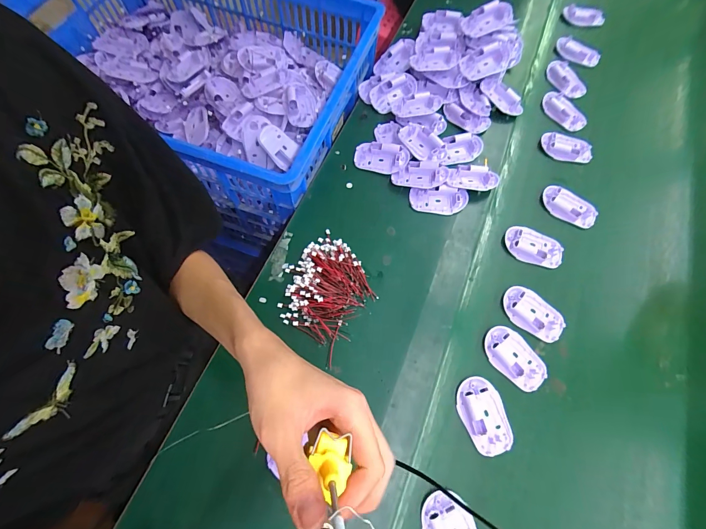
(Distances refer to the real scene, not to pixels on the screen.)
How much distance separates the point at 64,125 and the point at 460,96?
0.603m

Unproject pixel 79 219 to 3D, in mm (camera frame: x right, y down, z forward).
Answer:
(-194, -32, 227)

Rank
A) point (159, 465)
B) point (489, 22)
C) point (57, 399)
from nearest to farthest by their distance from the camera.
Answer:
point (57, 399)
point (159, 465)
point (489, 22)

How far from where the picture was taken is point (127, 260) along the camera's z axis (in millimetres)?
279

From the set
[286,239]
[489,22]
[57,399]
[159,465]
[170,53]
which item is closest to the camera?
[57,399]

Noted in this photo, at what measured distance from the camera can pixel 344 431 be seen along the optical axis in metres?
0.217

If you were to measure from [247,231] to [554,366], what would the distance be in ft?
2.100

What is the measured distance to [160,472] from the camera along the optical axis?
392 mm

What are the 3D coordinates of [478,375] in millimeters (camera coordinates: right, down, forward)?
(177, 157, 454)

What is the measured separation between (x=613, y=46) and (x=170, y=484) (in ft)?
3.690

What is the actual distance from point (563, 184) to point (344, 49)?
54.2cm

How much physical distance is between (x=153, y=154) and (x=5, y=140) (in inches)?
4.13

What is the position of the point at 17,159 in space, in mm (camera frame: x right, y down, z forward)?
(-194, -61, 185)

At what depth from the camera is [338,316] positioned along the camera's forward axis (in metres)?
0.472

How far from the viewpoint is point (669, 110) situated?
2.148 ft

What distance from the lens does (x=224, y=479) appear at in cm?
39.9

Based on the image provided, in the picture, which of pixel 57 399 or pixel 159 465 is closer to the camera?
pixel 57 399

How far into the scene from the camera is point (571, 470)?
421 mm

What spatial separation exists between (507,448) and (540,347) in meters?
0.151

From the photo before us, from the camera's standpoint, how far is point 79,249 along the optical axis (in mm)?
226

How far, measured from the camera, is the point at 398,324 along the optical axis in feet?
1.554

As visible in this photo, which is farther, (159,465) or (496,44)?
(496,44)

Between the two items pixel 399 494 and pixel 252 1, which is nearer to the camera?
pixel 399 494
